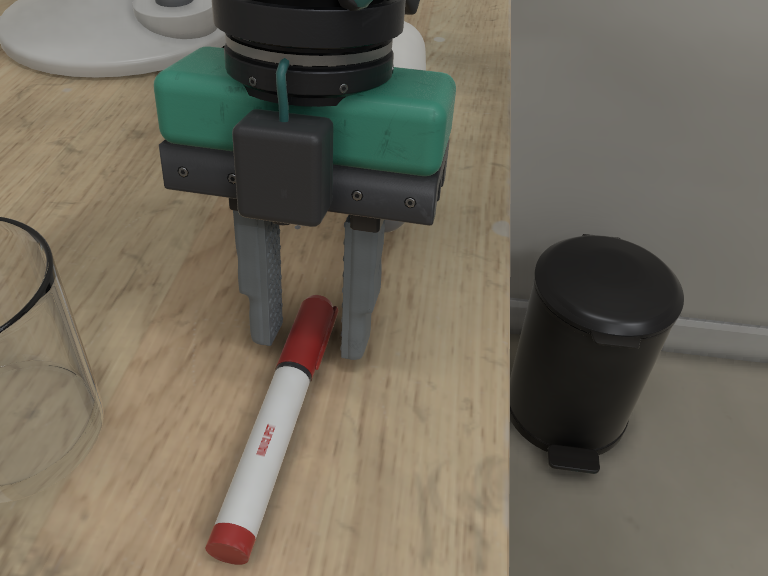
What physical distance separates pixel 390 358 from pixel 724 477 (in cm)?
119.8

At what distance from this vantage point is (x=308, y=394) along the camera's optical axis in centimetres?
32.0

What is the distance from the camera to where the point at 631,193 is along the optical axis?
1264 mm

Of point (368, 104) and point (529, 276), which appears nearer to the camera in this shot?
point (368, 104)

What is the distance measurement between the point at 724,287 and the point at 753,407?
0.26m

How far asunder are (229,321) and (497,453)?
153 millimetres

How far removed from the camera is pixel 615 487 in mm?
1268

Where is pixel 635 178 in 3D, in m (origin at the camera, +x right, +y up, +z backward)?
(0.464, 0.202, -1.241)

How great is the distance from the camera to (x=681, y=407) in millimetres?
1406

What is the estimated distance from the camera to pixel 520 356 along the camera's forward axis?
1.27 metres

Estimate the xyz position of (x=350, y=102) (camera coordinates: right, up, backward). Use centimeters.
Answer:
(-1.2, 6.6, -24.1)

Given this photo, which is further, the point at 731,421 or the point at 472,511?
the point at 731,421

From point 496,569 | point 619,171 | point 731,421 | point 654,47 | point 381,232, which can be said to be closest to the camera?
point 496,569

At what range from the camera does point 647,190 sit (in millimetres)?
1255

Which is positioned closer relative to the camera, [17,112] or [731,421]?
[17,112]

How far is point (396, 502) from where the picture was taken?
0.920ft

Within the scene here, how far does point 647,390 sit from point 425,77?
133.0 cm

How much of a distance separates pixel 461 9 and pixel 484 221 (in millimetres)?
338

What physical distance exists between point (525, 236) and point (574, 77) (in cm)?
34.8

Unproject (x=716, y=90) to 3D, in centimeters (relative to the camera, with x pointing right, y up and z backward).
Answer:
(54.8, 32.5, -110.8)

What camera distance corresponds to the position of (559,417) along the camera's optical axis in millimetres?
1241

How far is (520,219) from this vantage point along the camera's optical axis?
134.0 cm

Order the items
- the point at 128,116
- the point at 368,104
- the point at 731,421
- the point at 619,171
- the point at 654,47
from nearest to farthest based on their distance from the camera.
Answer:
the point at 368,104 < the point at 128,116 < the point at 654,47 < the point at 619,171 < the point at 731,421
